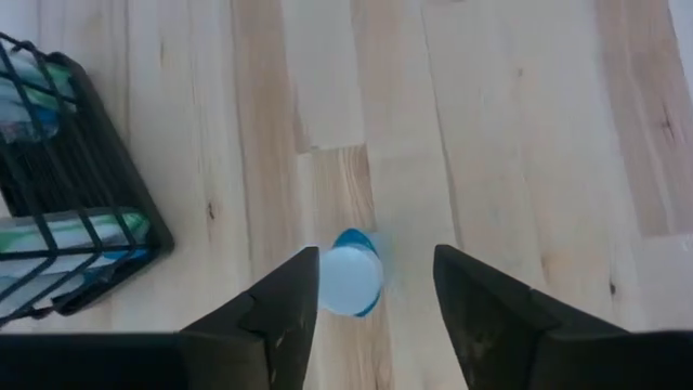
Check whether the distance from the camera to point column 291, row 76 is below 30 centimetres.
Yes.

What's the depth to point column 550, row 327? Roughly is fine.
About 6 centimetres.

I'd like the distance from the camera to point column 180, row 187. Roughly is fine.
About 23 centimetres.

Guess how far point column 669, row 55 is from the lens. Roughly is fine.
About 19 centimetres.

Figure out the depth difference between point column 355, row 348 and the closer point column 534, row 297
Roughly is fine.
About 13 centimetres.

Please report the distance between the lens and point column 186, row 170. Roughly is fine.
About 23 centimetres.

